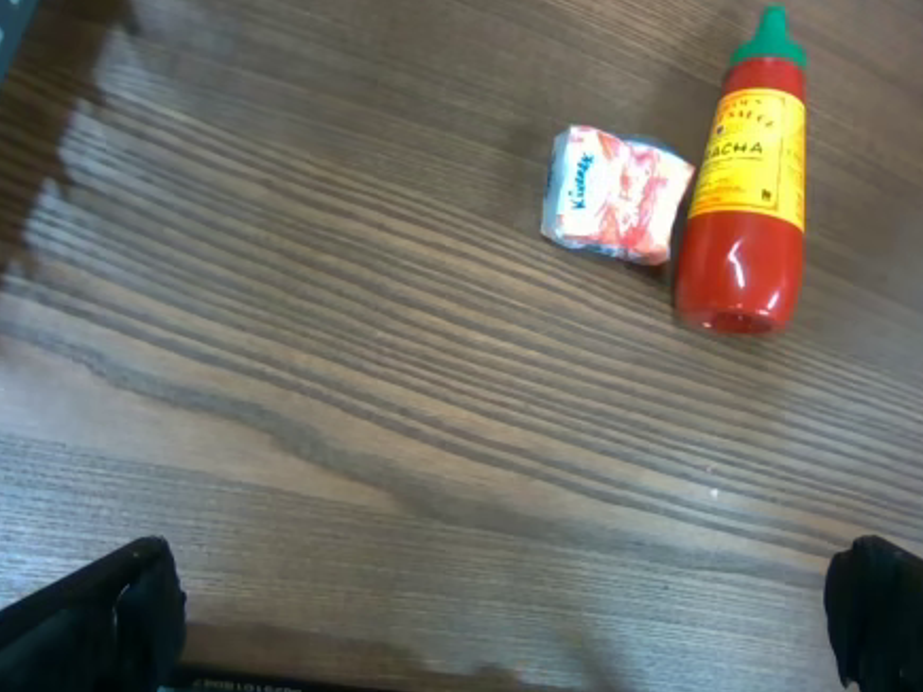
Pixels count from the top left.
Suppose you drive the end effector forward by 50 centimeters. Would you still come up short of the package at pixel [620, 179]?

No.

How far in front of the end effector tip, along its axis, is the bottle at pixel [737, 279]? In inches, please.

Around 9.5 inches.

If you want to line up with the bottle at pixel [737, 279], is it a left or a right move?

Right.

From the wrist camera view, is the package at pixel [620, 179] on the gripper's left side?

No.

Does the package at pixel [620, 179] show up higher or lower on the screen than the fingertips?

Higher.

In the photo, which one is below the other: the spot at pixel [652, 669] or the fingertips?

The spot at pixel [652, 669].

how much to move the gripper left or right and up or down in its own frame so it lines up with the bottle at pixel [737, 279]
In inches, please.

Right: 4.3 inches and down: 2.1 inches.

